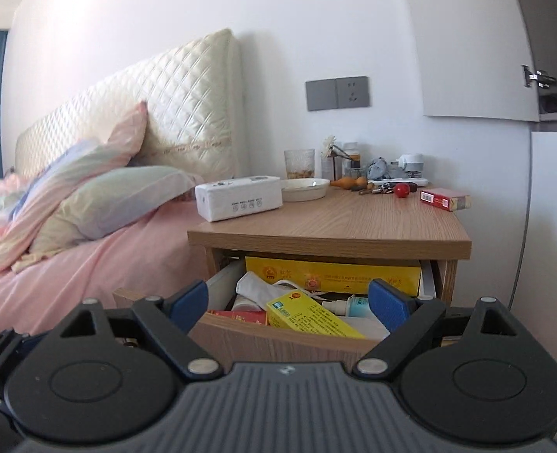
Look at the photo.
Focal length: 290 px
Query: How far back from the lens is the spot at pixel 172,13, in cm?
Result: 78.2 centimeters, roughly.
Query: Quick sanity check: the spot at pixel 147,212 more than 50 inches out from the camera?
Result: No
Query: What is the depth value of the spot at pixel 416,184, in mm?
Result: 568 millimeters, roughly.
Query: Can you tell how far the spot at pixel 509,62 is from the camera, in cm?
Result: Estimated at 47.0 centimeters.
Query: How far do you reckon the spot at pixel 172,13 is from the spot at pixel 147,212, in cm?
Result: About 78.6 centimeters apart.
